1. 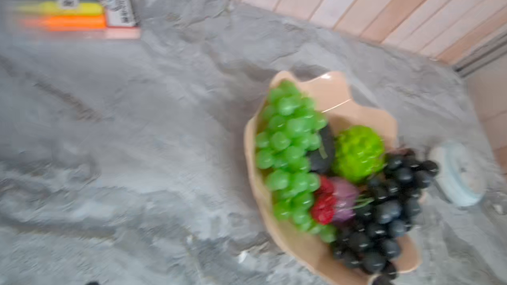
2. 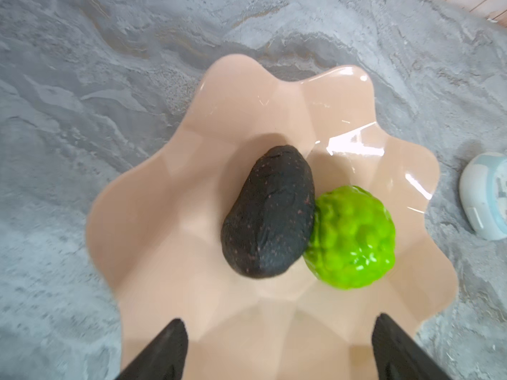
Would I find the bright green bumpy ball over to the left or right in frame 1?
right

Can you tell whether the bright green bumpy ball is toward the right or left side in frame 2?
right

